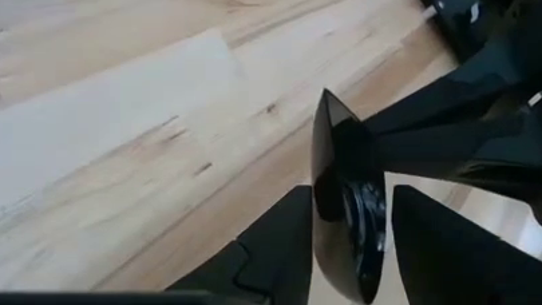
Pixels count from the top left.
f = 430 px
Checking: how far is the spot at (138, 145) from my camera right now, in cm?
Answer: Depth: 27 cm.
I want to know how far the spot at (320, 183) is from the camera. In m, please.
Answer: Its depth is about 0.12 m.
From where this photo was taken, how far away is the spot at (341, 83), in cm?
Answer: Looks like 39 cm.
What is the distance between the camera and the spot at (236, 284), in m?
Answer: Estimated at 0.06 m.
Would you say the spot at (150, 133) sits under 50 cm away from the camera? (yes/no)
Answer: Yes.
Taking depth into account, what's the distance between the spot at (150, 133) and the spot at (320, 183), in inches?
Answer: That's roughly 7 in.
